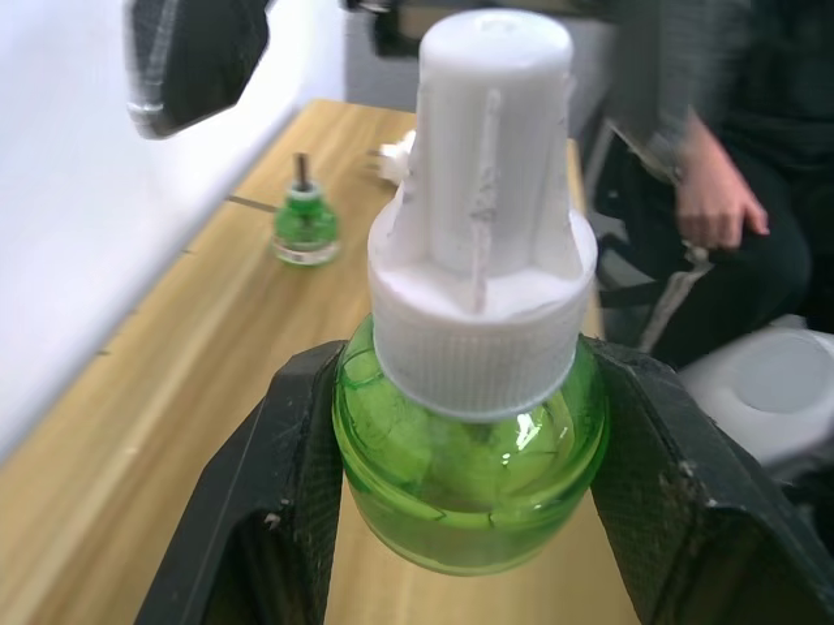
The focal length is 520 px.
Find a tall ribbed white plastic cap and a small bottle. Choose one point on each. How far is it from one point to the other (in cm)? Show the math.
Tall ribbed white plastic cap: pixel (482, 254), depth: about 5.6 cm
Small bottle: pixel (471, 402), depth: about 6.3 cm
Offset in the image plane: about 1.7 cm
Depth offset = 6.3 - 5.6 = 0.7 cm
Total distance = sqrt(offset in the image plane^2 + depth offset^2) = sqrt(1.7^2 + 0.7^2) = 1.8 cm
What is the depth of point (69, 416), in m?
0.256
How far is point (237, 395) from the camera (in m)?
0.272
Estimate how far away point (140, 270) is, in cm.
33.2
